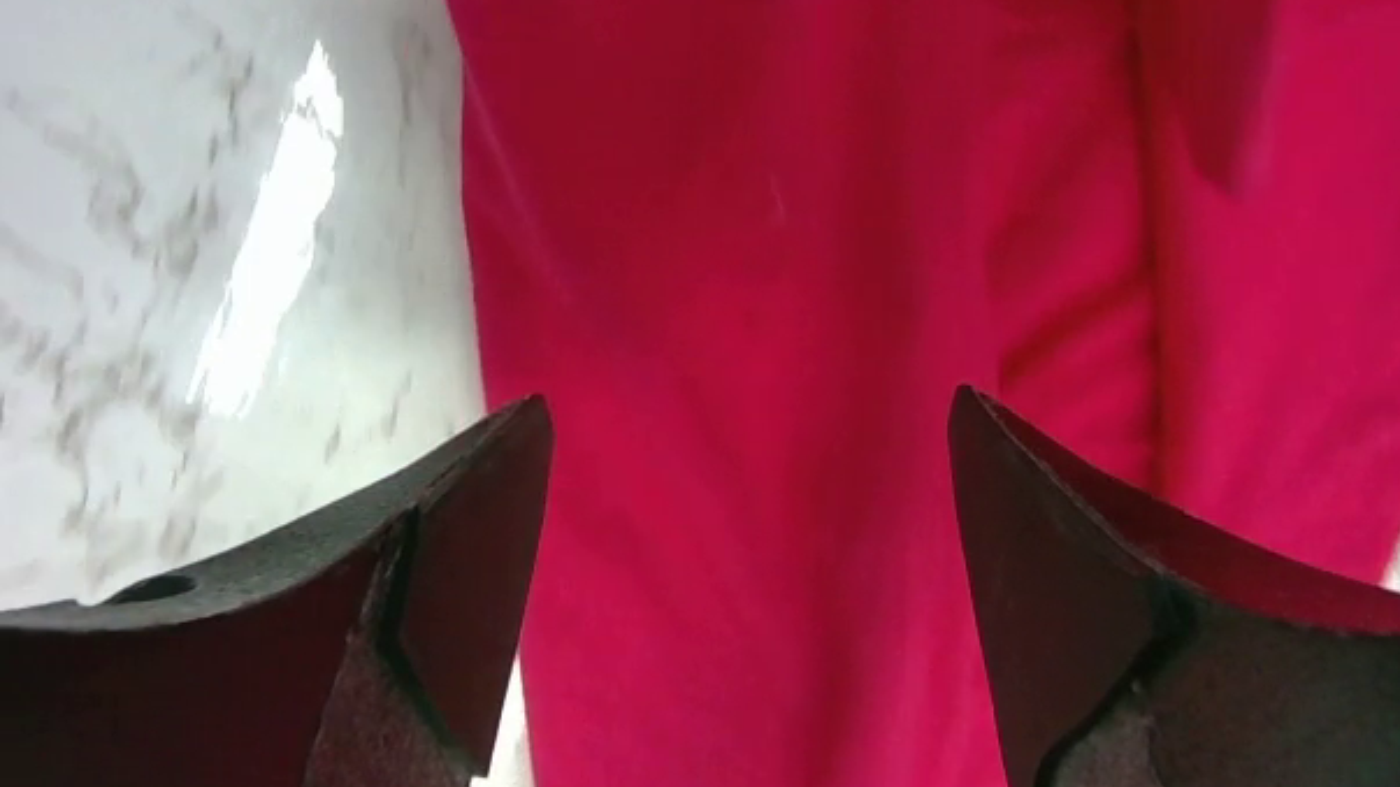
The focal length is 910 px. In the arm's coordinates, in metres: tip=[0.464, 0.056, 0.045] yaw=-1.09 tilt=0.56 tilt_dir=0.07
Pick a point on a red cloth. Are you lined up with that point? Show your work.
Red cloth: pixel (1038, 75)
Where the gripper would land: (712, 353)
Error right in the image ≈ 0.064 m
Error up in the image ≈ 0.049 m
Image right, in the arm's axes = (cos(yaw), sin(yaw)) = (cos(-1.09), sin(-1.09)) = (0.462, -0.887)
Image up, in the arm's axes = (-sin(yaw), cos(yaw)) = (0.887, 0.462)
Move = error right × image right + error up × image up = 0.064 × (0.462, -0.887) + 0.049 × (0.887, 0.462) = (0.073, -0.034) m
New position = tip + move = (0.464, 0.056) + (0.073, -0.034) = (0.537, 0.022) m
Length of the move = √(0.073² + (-0.034)²) = 0.081 m
Lined up (within 0.02 m)? 0.081 ≥ 0.02, so no
